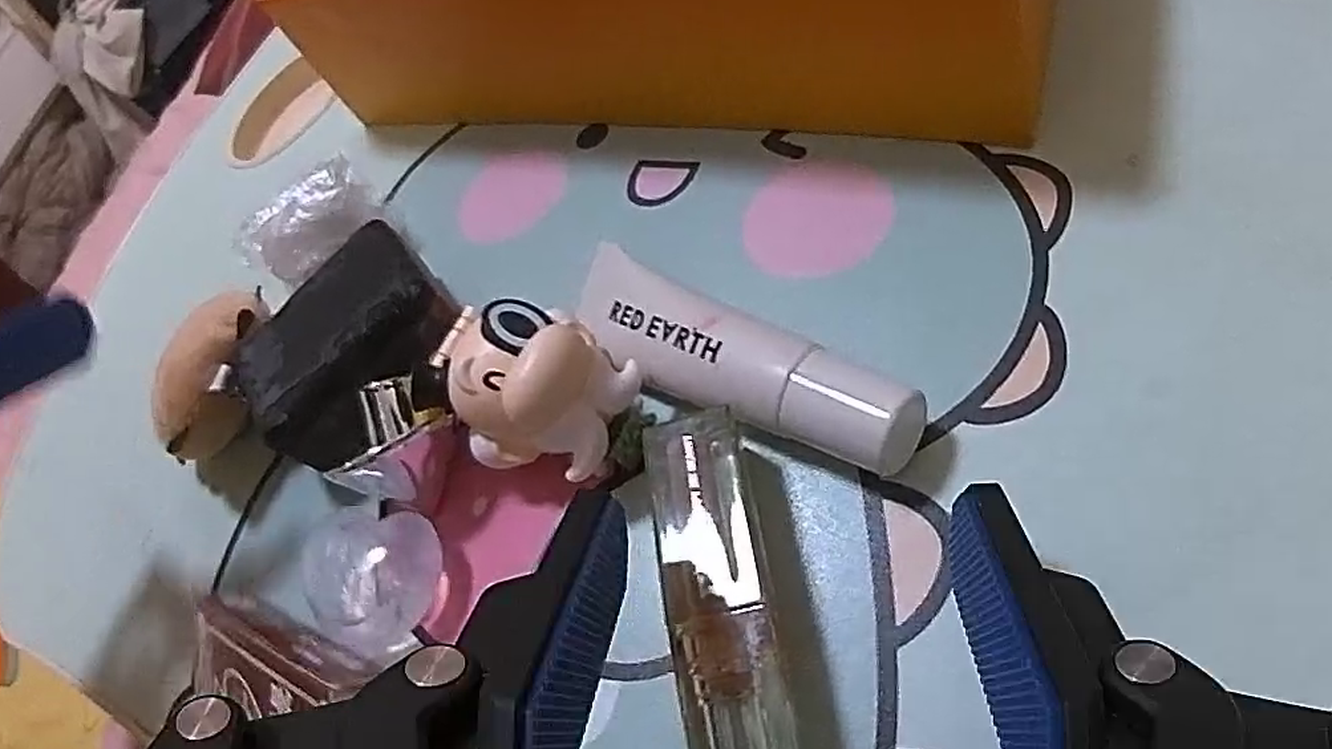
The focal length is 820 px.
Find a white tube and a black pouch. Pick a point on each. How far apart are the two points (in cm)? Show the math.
White tube: at (749, 357), depth ≈ 15.0 cm
Black pouch: at (337, 344), depth ≈ 17.0 cm
Gap in the image plane ≈ 9.8 cm
Depth gap = 17.0 - 15.0 = 2.0 cm
Straight-line distance = √(gap in the image plane² + depth gap²) = √(9.8² + 2.0²) = 10.0 cm
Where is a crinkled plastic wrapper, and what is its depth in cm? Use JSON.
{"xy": [304, 218], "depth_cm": 20.3}
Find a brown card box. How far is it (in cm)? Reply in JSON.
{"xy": [258, 650], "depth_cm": 13.7}
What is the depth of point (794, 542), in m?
0.15
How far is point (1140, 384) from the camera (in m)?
0.14
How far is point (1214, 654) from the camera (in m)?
0.11
